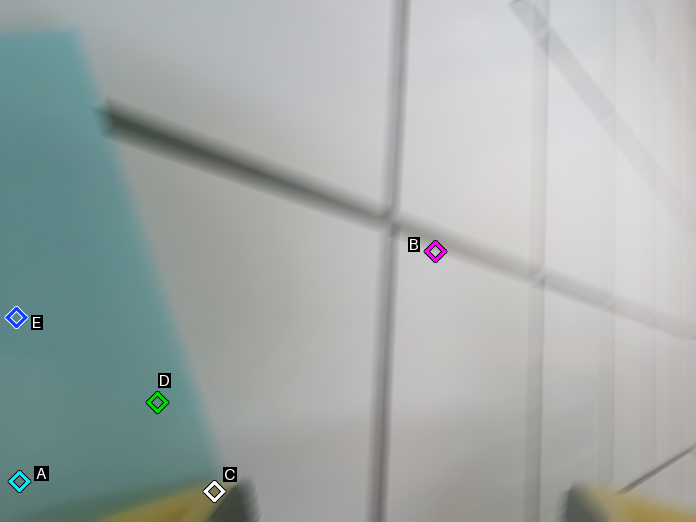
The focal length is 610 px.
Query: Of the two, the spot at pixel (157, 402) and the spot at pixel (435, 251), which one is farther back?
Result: The spot at pixel (435, 251)
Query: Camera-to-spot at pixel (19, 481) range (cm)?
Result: 8.2 centimetres
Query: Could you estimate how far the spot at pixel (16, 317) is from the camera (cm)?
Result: 8.3 centimetres
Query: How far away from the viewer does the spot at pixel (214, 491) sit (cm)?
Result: 8.6 centimetres
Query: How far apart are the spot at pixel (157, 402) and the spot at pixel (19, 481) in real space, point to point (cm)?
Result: 2.2 centimetres
